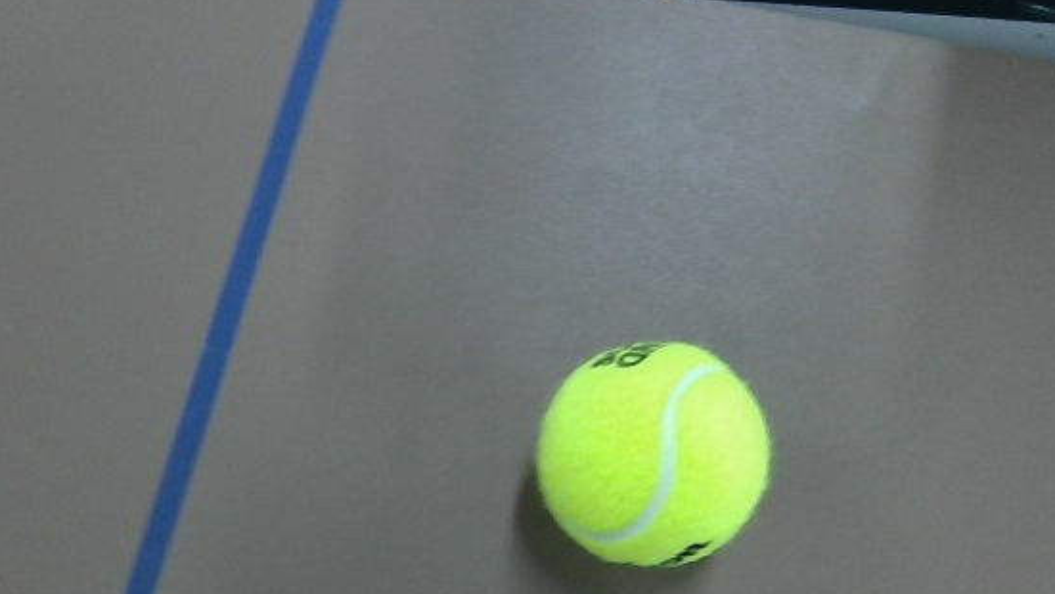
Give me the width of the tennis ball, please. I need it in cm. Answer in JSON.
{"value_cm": 6}
